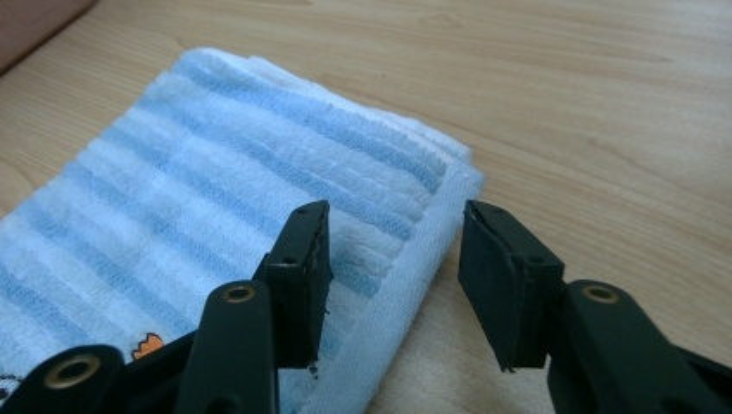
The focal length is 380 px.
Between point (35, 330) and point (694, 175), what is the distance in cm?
21.3

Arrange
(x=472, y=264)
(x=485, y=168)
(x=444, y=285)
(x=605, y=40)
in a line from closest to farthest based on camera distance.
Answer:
(x=472, y=264) → (x=444, y=285) → (x=485, y=168) → (x=605, y=40)

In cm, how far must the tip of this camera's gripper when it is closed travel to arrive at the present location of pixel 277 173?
4.1

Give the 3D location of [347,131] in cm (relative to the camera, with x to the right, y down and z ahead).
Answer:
(-0.6, -2.4, 12.0)

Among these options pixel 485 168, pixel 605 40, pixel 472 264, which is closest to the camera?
pixel 472 264

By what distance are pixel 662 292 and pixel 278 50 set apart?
0.605 ft

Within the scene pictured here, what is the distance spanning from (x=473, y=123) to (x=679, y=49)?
0.328 feet

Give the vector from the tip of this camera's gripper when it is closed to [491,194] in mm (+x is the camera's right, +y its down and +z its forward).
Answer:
(36, -11, 21)

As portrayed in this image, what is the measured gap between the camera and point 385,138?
117 mm

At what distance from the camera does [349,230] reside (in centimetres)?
10.7

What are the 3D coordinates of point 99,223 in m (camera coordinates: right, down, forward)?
(-0.085, 0.005, 0.119)

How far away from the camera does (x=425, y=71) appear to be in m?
0.170

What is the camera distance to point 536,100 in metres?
0.154

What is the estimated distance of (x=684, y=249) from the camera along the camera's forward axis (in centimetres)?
11.7

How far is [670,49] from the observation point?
16.3 cm

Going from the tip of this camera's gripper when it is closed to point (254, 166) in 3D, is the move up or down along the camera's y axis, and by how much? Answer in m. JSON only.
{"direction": "up", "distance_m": 0.020}

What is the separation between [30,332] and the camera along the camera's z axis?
0.103 m

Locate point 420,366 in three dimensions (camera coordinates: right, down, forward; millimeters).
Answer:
(16, 45, 106)

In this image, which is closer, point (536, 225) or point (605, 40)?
point (536, 225)

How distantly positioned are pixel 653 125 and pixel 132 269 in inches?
7.44

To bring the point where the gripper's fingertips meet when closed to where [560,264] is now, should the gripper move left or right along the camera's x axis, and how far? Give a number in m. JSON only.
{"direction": "right", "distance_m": 0.026}

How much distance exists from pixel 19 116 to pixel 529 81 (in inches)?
9.38

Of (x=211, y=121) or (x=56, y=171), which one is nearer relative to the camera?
(x=211, y=121)

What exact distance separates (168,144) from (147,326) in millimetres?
65

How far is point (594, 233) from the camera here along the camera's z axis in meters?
0.122

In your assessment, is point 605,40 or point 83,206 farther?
point 605,40

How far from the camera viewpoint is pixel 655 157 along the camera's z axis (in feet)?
0.442
